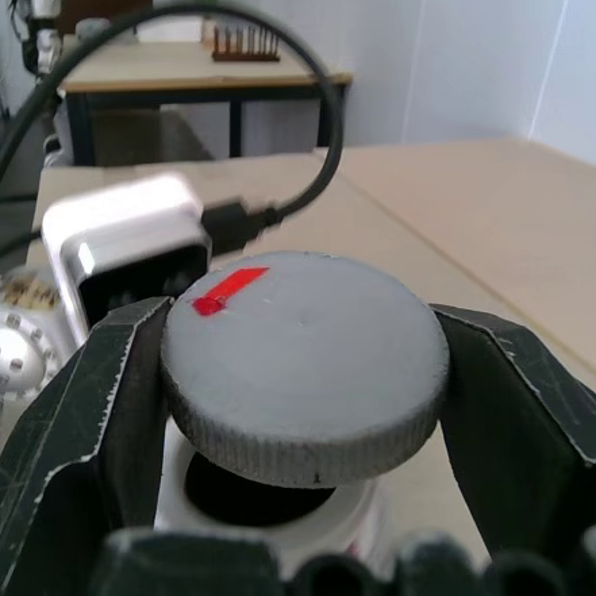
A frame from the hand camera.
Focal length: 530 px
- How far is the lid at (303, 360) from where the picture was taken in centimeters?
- 8.6 cm
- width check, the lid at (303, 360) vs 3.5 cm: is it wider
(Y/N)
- Y
